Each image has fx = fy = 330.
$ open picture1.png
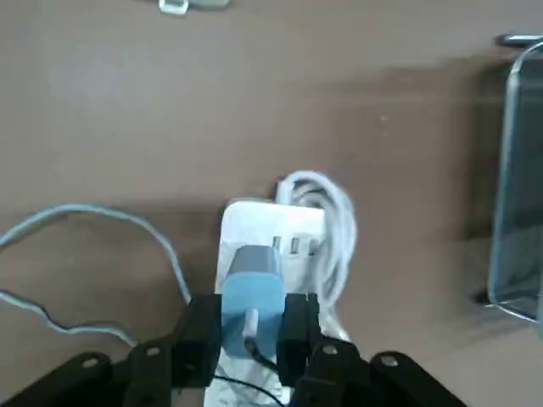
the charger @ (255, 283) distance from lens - 0.132 m
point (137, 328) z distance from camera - 0.250 m
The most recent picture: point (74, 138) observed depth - 0.214 m
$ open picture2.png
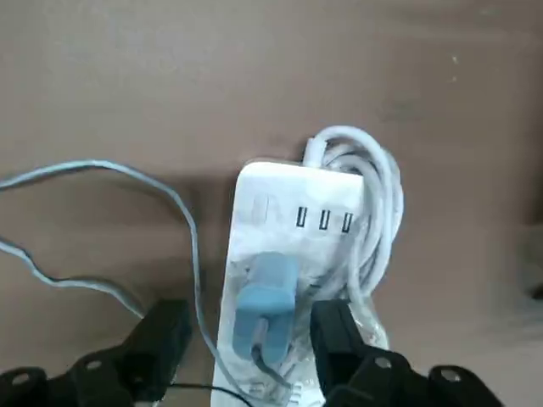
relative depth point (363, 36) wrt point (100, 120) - 0.029 m
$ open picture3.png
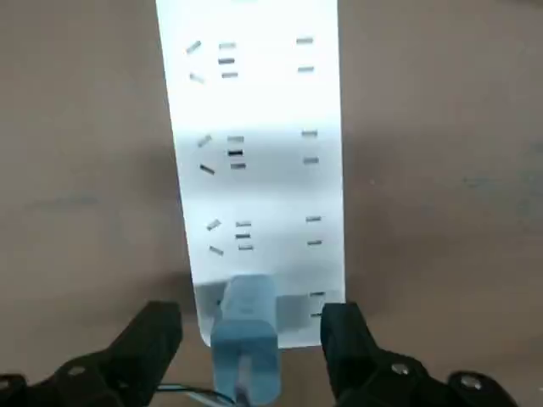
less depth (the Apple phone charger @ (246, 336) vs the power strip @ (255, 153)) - the Apple phone charger
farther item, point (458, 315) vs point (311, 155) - point (458, 315)
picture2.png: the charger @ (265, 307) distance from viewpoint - 0.155 m
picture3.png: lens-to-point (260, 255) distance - 0.167 m
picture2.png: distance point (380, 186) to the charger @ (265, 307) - 0.091 m
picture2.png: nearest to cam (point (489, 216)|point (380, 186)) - point (380, 186)
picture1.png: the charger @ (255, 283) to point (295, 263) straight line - 0.110 m
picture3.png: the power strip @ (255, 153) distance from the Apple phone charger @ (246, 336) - 0.082 m
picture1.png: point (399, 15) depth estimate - 0.278 m
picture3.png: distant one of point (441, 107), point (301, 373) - point (301, 373)
